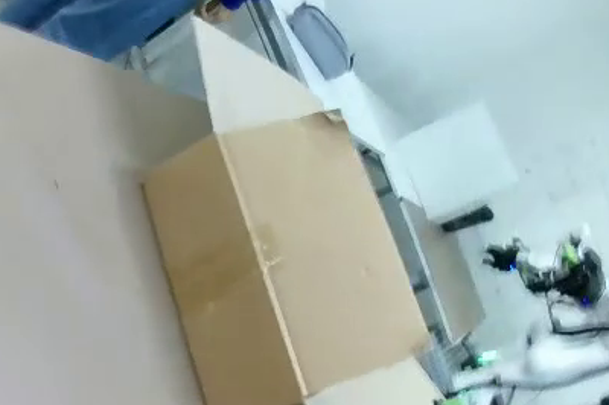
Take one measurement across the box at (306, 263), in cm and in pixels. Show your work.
Real size: about 20.8 cm
Edges: (175, 302), (391, 239)
Size in pixels = sqrt((391 - 175)^2 + (302 - 239)^2) = 225 px
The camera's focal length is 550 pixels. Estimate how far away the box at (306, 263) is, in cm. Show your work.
Distance = focal length * real size / size in pixels = 550 * 20.8 / 225 = 50.8 cm
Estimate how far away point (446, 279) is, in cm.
214.7
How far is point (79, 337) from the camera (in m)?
0.398
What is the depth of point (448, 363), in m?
1.925
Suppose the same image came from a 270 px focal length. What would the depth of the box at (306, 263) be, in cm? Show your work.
Distance = focal length * real size / size in pixels = 270 * 20.8 / 225 = 25.0 cm
